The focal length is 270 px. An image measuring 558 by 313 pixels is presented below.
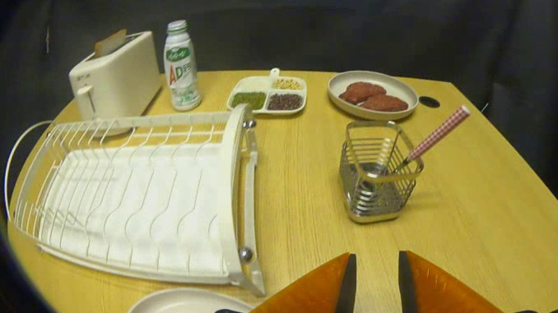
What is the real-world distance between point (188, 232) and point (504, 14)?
3.699 feet

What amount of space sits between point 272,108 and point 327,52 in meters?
0.383

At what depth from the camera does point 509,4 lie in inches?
21.15

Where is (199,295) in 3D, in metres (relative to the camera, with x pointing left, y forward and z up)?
(0.092, 0.223, -0.148)

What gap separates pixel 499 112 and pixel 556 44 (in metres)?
0.385

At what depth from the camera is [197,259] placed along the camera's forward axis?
0.278 meters

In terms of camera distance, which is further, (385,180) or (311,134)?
(311,134)

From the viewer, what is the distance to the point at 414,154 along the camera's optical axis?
25.5cm

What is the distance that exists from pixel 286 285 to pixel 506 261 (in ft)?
0.881

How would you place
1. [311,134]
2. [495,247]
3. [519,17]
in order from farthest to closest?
1. [519,17]
2. [311,134]
3. [495,247]

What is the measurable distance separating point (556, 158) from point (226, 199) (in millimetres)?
956

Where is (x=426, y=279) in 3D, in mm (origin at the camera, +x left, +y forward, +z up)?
(-60, 96, -66)

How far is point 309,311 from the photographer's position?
88mm

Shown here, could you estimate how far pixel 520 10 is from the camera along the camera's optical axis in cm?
51.8

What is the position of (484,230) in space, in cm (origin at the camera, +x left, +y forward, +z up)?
(-25.7, 26.5, -11.9)

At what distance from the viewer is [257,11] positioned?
2.214ft

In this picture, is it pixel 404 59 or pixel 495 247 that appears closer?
pixel 495 247

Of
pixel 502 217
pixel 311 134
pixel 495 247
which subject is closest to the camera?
pixel 495 247

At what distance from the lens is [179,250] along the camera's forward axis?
28.8 cm

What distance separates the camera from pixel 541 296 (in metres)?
0.167

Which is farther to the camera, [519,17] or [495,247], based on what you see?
[519,17]

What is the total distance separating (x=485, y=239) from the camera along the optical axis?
0.254m

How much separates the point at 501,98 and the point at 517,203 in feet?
2.263
